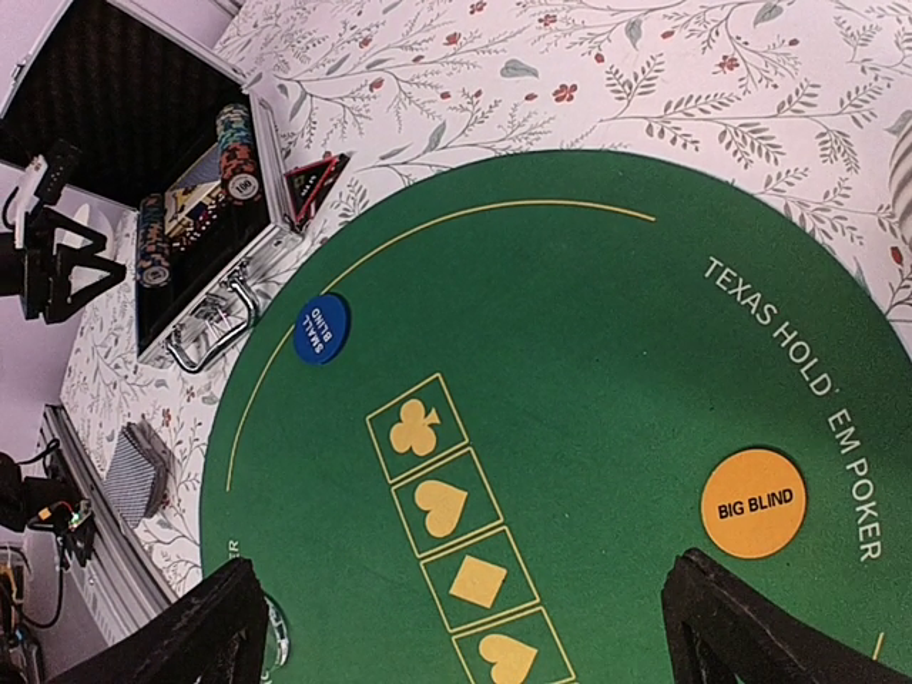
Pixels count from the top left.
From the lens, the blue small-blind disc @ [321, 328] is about thirty-one centimetres away.
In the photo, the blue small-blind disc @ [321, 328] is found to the left of the gripper.
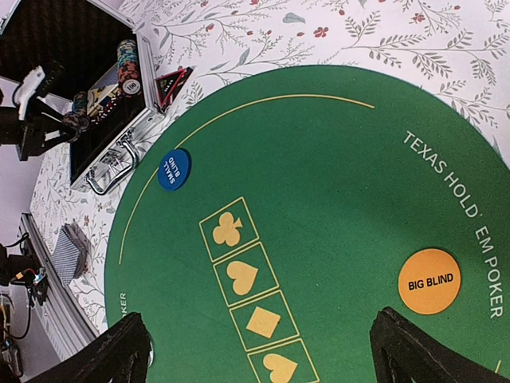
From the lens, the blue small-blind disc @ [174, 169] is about thirty centimetres away.
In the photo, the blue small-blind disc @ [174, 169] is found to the left of the gripper.
